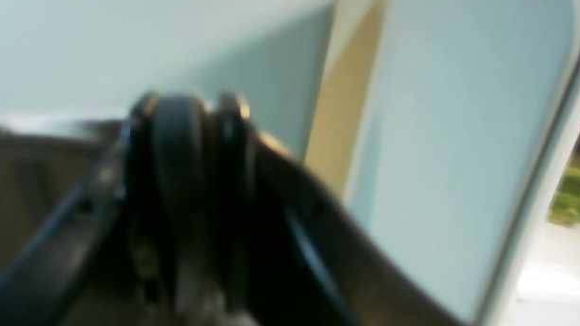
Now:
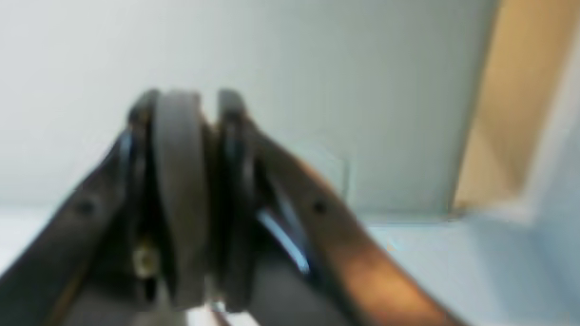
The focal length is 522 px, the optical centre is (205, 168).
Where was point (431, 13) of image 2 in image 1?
[275, 136]
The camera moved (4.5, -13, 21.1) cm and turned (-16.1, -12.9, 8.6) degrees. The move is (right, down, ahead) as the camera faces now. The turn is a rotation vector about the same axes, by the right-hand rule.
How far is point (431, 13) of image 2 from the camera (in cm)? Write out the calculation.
Match in image 1: (275, 136)
Lens distortion: small
Without the rotation = (275, 136) rotated by (16.1, 12.9, -8.6) degrees = (391, -46)
Disparity in y = -46 − 13 = -59 px
Pixels from centre = -46 − 168 = -214 px
Depth = (focal length × move down − pixels from centre × move ahead) / disparity = (522 × (-13) − (-214) × 21.1) / (-59) = (-6786 − (-4515.4)) / (-59) = -2270.6 / (-59) = 38.5 cm
